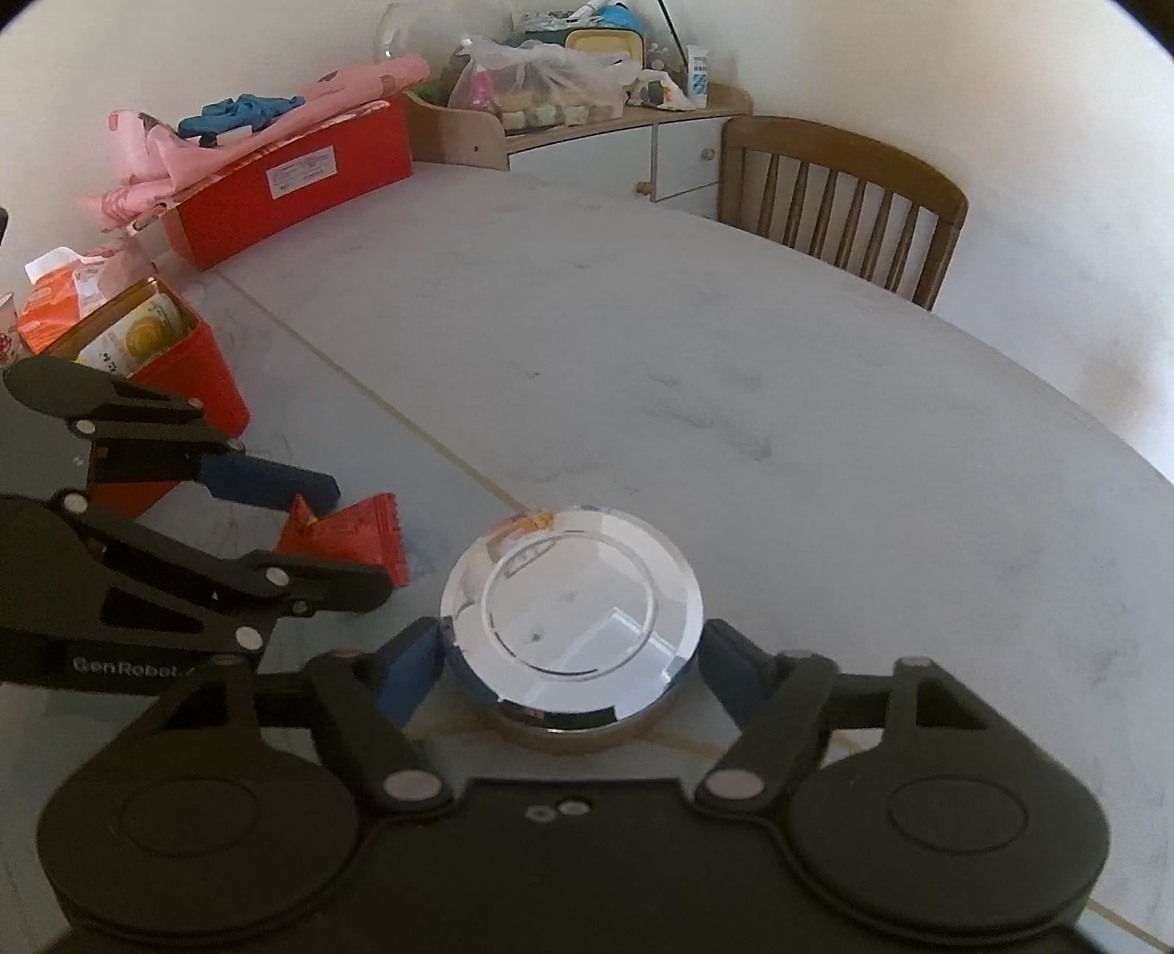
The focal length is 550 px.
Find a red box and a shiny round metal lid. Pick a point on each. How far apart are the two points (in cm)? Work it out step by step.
Red box: at (352, 153), depth ~ 48.0 cm
Shiny round metal lid: at (572, 614), depth ~ 15.1 cm
Offset across the image ~ 48.7 cm
Depth offset = 48.0 - 15.1 = 32.9 cm
Straight-line distance = sqrt(offset across the image**2 + depth offset**2) = sqrt(48.7**2 + 32.9**2) = 58.8 cm
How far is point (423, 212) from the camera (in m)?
0.45
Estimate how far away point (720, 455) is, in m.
0.23
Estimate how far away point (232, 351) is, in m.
0.31
